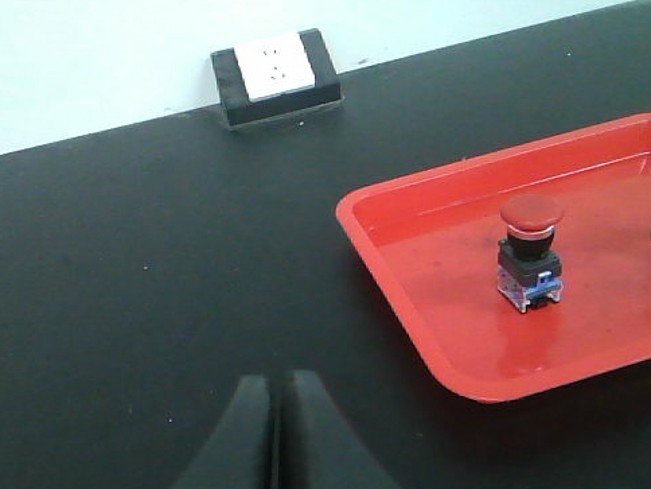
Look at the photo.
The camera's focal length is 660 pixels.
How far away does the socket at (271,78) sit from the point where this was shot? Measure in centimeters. 82.2cm
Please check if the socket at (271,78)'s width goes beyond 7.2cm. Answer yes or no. yes
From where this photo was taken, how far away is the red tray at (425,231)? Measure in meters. 0.566m
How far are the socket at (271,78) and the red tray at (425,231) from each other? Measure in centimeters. 34.9cm
